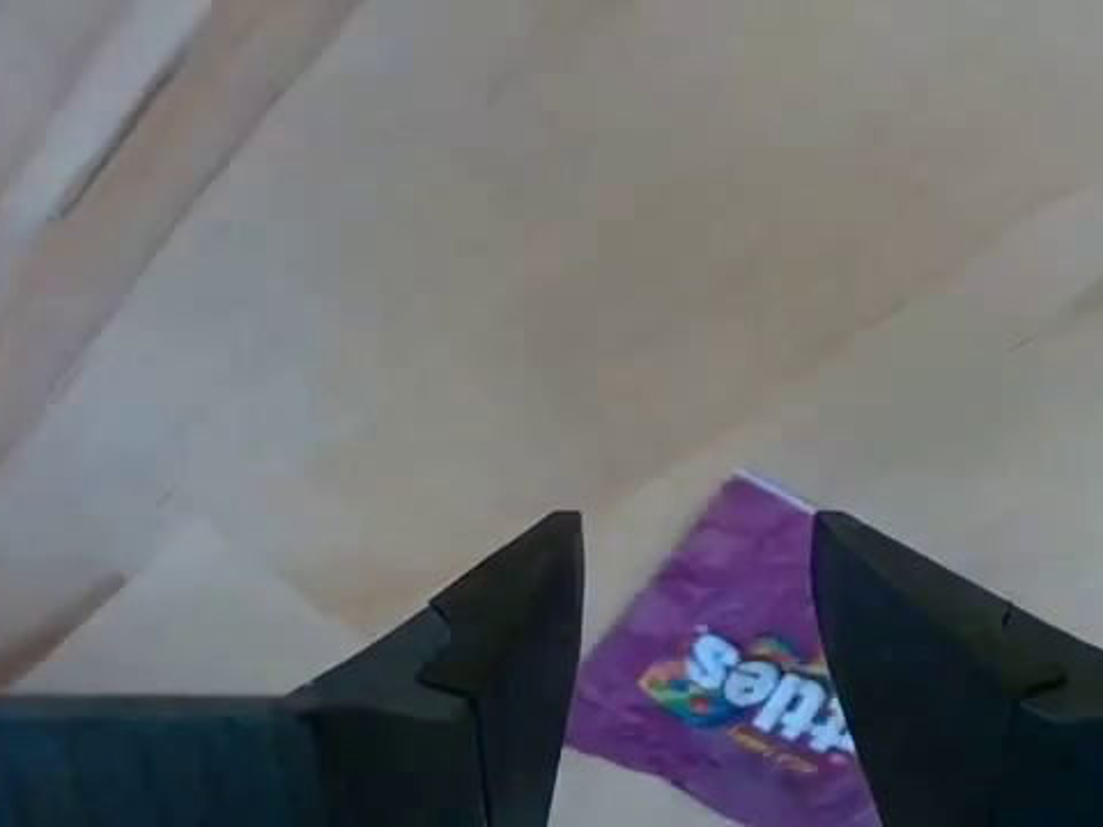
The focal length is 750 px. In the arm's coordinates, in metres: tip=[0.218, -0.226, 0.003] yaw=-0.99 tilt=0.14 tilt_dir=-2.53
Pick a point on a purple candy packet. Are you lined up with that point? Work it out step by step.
Purple candy packet: at (708, 710)
Going straight down, the gripper lands at: (698, 482)
Gap right in the picture ≈ 0.004 m
Gap up in the picture ≈ -0.054 m
Picture right, in the arm's axes = (cos(yaw), sin(yaw)) = (cos(-0.99), sin(-0.99)) = (0.549, -0.836)
Picture up, in the arm's axes = (-sin(yaw), cos(yaw)) = (0.836, 0.549)
Move = gap right × picture right + gap up × picture up = 0.004 × (0.549, -0.836) + (-0.054) × (0.836, 0.549) = (-0.043, -0.033) m
Target = tip + move = (0.218, -0.226) + (-0.043, -0.033) = (0.175, -0.259) m
Distance to move = √((-0.043)² + (-0.033)²) = 0.054 m
Lined up (within 0.02 m)? 0.054 ≥ 0.02, so no
